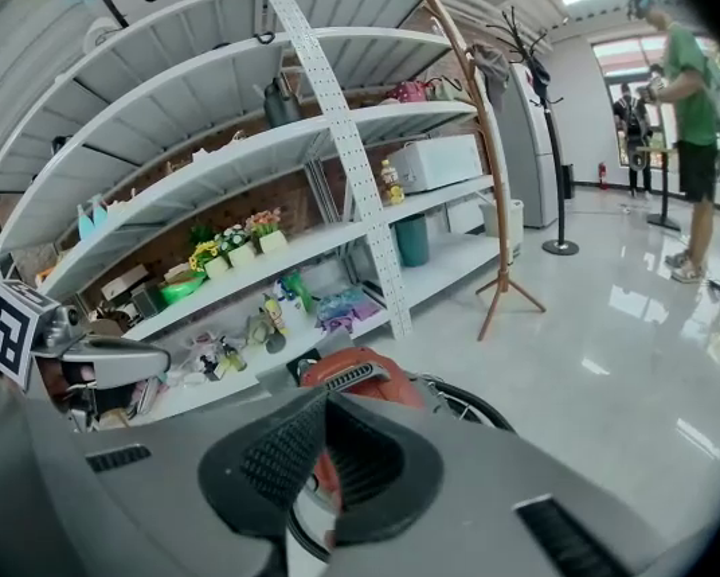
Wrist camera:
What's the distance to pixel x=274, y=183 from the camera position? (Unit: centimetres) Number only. 114.6
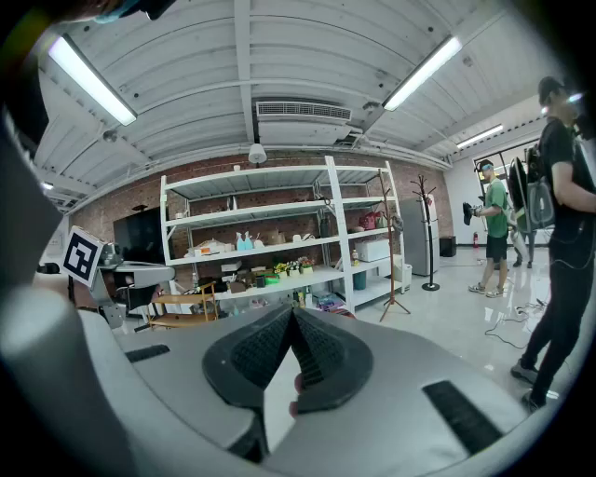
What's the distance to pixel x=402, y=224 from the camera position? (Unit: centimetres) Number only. 129.3
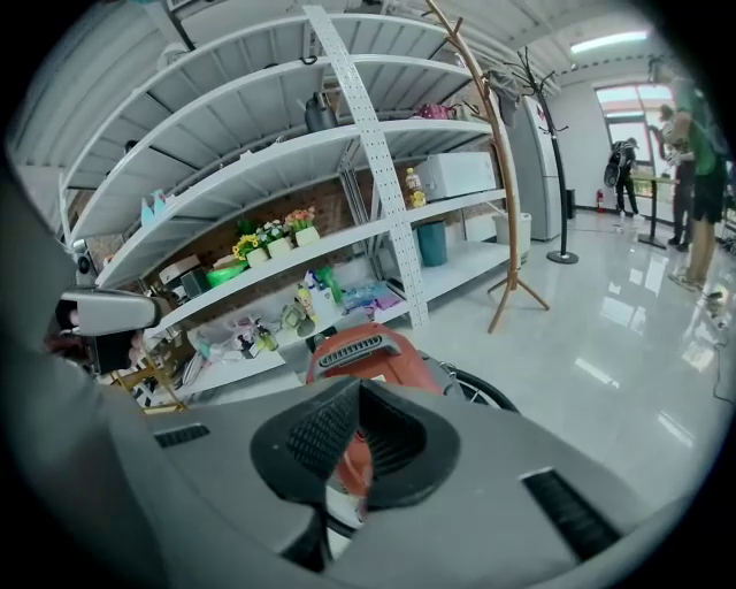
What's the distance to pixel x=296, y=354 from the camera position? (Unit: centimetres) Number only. 45.0
